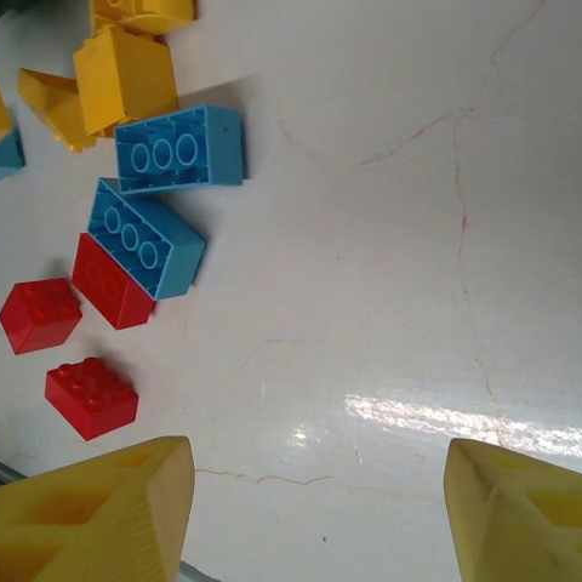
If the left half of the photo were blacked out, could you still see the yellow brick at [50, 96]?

no

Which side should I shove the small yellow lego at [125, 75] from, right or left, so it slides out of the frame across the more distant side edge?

left

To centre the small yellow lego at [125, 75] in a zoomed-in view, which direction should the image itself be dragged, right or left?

right

